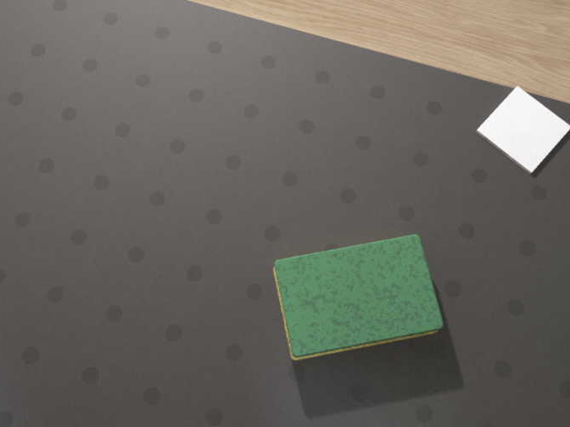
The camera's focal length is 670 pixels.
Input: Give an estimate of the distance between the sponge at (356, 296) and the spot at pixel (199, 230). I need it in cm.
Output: About 12.9 cm apart.
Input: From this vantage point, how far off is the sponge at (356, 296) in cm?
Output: I'd say 47.3 cm.
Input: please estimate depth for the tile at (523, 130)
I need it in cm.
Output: Estimated at 54.1 cm.
